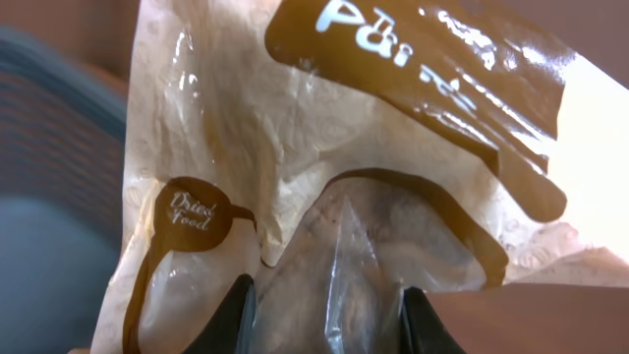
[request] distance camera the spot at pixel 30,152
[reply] 36.0 cm or so.
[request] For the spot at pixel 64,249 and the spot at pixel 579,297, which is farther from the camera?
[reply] I'd go with the spot at pixel 579,297.
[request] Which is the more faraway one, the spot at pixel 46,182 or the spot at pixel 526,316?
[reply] The spot at pixel 526,316 lies farther out.
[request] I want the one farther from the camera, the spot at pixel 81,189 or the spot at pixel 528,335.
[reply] The spot at pixel 528,335.
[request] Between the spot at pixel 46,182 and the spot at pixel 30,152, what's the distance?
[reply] Looks like 4.5 cm.
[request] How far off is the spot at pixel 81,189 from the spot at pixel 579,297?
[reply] Around 104.5 cm.
